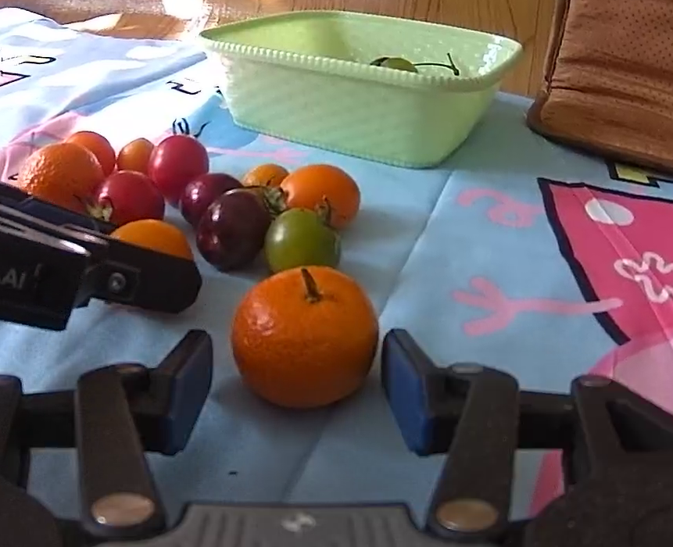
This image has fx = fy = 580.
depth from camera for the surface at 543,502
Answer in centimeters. Somewhere near 14.0 cm.
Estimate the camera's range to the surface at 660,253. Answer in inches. Roughly 9.4 in from the viewpoint.
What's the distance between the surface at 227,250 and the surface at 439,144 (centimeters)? It's about 13.6 cm.
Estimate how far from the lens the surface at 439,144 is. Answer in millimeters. Roughly 290 mm.
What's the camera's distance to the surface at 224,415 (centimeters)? That's 16.0 cm.
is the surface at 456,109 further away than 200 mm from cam yes
